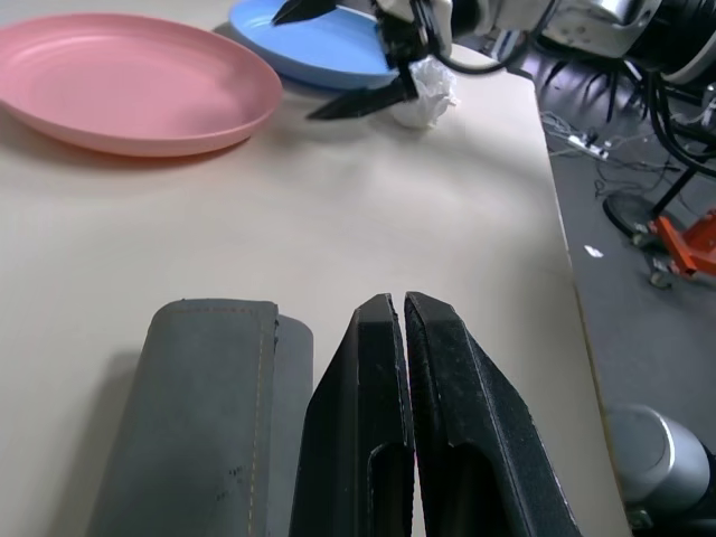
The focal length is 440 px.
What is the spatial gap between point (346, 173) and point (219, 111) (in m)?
0.109

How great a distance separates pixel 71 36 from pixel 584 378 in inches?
17.17

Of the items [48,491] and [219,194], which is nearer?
[48,491]

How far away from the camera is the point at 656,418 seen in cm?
35.3

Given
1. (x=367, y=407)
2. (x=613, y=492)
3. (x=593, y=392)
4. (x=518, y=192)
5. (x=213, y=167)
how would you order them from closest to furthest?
(x=367, y=407) → (x=613, y=492) → (x=593, y=392) → (x=213, y=167) → (x=518, y=192)

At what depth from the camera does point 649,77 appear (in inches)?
12.70

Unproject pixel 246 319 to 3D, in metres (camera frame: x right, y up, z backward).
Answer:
(-0.044, -0.019, -0.173)

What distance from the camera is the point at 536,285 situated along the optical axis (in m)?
0.288

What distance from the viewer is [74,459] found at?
155 millimetres

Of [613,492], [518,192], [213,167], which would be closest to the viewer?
[613,492]

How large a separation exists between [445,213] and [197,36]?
0.863ft

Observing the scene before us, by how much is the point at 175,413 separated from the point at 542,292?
9.05 inches

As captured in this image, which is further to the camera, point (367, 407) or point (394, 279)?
point (394, 279)

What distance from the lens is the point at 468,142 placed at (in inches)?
16.07

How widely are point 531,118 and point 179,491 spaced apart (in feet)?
1.638

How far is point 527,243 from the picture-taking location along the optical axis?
0.320 meters

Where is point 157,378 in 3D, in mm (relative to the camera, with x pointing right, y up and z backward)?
(-70, -38, -152)

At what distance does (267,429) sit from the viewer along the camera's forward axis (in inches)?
5.78

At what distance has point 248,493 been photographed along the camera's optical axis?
0.132 meters

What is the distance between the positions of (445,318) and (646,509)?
1.167 feet

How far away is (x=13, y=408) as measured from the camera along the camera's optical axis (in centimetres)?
16.1

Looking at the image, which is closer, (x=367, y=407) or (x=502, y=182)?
(x=367, y=407)

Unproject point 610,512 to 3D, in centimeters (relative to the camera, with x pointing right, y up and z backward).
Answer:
(11.1, -10.8, -19.3)
